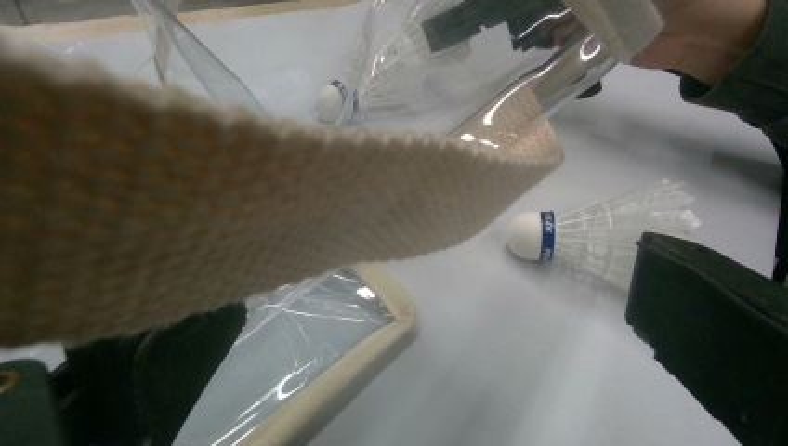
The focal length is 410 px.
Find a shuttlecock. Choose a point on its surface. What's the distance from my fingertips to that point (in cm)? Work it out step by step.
Where the fingertips would meet: at (428, 249), depth ≈ 11.4 cm
Shuttlecock: at (586, 238), depth ≈ 19.5 cm
Ahead = object depth - fingertip depth = 19.5 - 11.4 = 8.1 cm
Right of the fingertips ≈ 8.3 cm
Down from the fingertips ≈ 0.0 cm
Distance = √(ahead² + right² + down²) = √(8.1² + 8.3² + 0.0²) = 11.6 cm
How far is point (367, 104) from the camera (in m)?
0.299
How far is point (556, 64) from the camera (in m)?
0.111
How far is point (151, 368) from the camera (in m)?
0.063
